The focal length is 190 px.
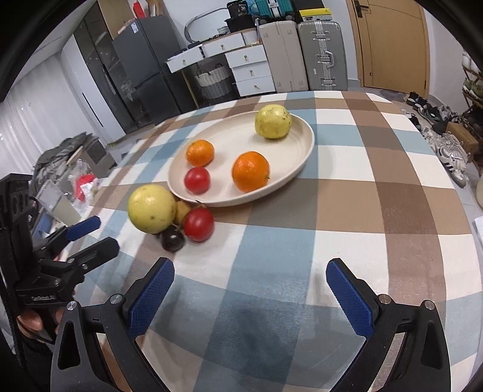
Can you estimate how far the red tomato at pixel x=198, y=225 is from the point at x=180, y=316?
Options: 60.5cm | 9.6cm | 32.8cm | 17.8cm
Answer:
9.6cm
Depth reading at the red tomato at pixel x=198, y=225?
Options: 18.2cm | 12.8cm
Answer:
18.2cm
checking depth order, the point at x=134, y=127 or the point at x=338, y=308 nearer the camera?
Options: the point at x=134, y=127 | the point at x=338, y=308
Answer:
the point at x=338, y=308
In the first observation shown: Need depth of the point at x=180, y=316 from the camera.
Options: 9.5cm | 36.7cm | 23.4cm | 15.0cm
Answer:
15.0cm
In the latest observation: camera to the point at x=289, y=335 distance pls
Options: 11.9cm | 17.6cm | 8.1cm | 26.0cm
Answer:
11.9cm
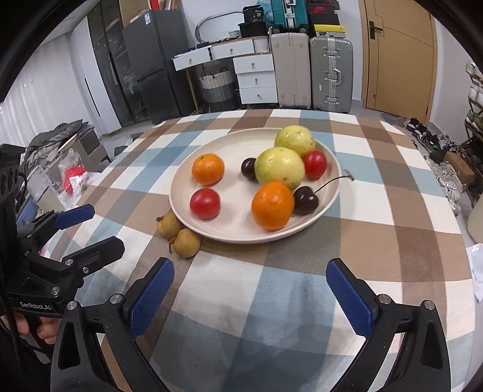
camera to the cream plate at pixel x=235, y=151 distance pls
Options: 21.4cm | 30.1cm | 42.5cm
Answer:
30.1cm
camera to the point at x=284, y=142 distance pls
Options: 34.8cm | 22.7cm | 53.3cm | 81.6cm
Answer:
22.7cm
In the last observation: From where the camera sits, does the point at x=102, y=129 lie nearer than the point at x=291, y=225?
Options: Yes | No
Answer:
No
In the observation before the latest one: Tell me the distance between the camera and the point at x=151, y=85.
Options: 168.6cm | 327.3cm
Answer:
168.6cm
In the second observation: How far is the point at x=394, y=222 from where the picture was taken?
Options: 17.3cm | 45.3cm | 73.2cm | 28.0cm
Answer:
17.3cm
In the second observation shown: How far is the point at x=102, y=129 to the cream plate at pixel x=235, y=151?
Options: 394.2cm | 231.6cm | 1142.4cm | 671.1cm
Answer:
394.2cm
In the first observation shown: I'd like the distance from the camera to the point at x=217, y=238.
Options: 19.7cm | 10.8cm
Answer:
19.7cm
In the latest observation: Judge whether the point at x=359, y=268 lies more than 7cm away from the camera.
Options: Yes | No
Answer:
Yes
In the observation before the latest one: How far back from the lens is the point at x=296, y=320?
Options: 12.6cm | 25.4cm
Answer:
12.6cm
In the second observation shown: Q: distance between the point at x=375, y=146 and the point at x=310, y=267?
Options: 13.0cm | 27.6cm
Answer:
27.6cm
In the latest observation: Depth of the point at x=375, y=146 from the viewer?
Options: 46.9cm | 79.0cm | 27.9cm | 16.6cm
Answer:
27.9cm
